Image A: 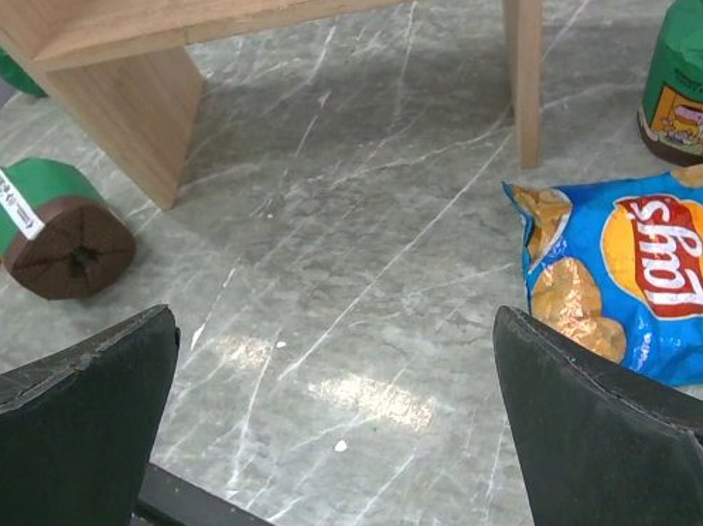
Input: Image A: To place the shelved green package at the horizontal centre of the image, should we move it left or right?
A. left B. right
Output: B
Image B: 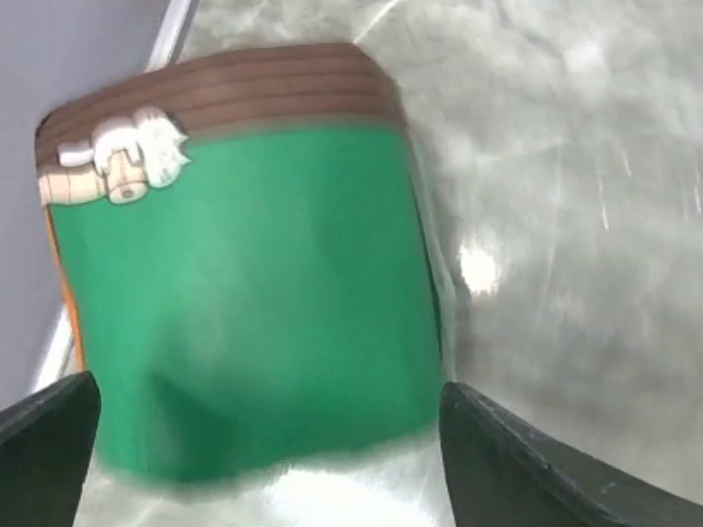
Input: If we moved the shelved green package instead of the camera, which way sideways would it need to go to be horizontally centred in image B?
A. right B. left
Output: A
